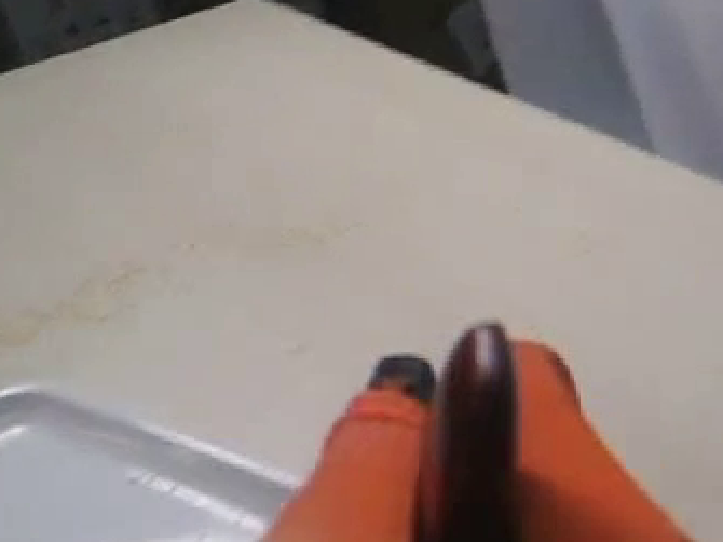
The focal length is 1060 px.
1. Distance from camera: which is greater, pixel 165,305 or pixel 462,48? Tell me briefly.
The more distant is pixel 462,48.
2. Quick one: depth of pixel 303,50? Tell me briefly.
83.9 cm, roughly.
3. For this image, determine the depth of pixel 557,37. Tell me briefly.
Depth: 79.7 cm.
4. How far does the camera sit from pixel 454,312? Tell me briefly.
Estimated at 49.2 cm.
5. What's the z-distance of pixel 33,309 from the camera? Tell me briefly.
It's roughly 56.9 cm from the lens.
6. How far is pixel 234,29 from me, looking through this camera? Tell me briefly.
It's about 91.4 cm away.
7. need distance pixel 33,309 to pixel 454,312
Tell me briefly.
roughly 22.3 cm
